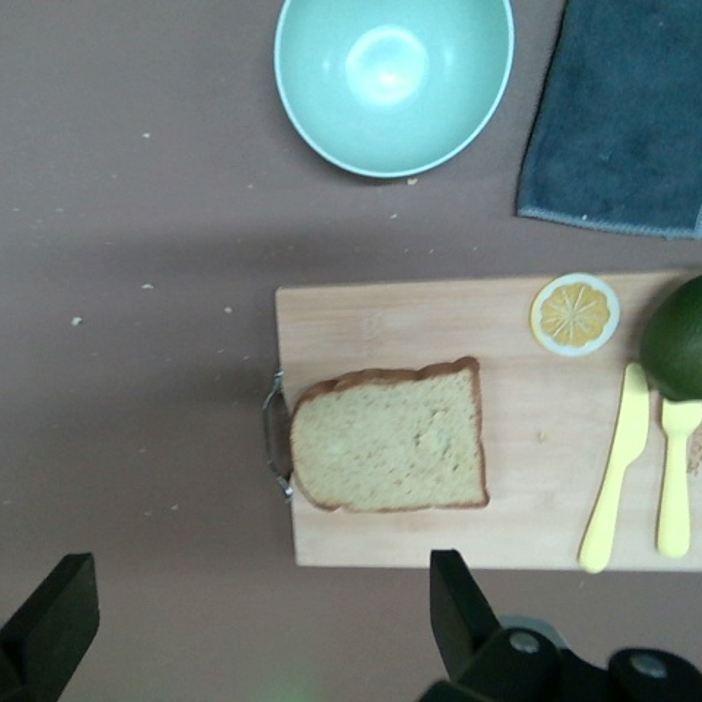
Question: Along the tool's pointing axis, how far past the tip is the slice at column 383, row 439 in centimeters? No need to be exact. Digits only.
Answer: 25

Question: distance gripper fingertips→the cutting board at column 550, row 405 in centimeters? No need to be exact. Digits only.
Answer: 31

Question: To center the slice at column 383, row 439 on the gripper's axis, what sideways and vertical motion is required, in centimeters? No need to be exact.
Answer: right 7, down 3

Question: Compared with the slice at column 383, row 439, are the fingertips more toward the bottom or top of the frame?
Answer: bottom

